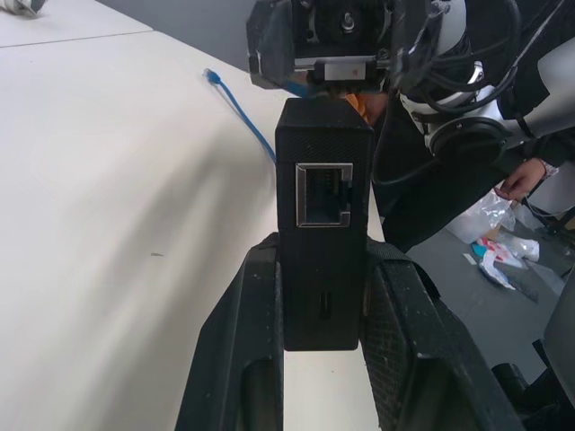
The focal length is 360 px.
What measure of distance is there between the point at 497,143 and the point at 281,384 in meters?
0.34

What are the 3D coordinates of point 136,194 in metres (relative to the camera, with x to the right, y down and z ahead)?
(-0.098, -0.015, 0.229)

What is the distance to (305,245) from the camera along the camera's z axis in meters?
0.08

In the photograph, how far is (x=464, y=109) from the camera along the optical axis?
0.31 meters

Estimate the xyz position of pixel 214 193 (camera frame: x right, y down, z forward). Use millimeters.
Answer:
(-56, -18, 269)

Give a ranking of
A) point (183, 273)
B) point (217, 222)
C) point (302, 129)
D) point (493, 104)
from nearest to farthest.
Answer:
point (302, 129) < point (183, 273) < point (217, 222) < point (493, 104)

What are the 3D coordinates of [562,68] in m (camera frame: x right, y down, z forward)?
(0.229, -0.124, 0.290)

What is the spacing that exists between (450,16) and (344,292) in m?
0.25

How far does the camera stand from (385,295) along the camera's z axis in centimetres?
6.9

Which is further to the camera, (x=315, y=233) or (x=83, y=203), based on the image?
(x=83, y=203)

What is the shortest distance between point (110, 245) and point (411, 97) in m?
0.27

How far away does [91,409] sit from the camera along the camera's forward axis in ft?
0.40

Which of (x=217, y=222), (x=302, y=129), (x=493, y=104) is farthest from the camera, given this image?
(x=493, y=104)

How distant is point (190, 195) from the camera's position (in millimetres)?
254

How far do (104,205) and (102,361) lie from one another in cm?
10.3

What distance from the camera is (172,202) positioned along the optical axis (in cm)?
23.8

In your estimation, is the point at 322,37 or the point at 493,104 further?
the point at 493,104

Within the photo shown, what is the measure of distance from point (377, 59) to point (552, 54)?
24.4 centimetres

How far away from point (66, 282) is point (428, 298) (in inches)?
6.12

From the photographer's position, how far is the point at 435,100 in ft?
1.02

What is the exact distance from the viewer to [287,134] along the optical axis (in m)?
0.08

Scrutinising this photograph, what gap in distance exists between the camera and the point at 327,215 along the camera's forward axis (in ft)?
0.27
